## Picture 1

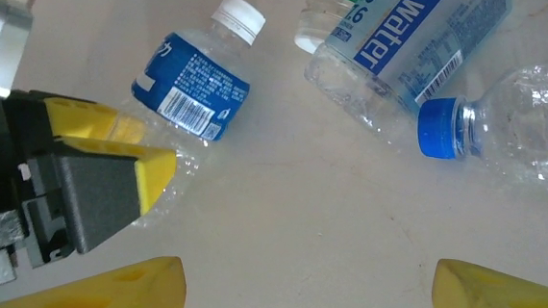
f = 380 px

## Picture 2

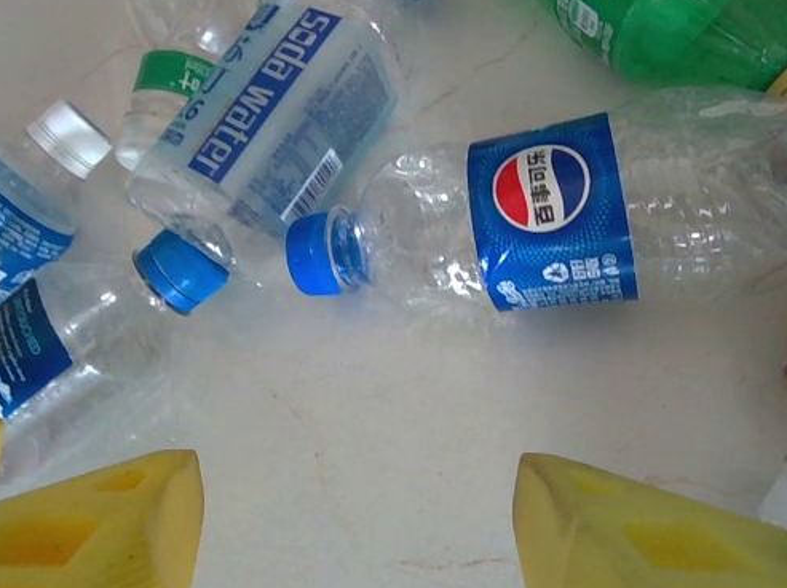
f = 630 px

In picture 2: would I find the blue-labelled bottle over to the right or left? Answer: Left
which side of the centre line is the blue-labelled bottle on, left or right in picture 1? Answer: Right
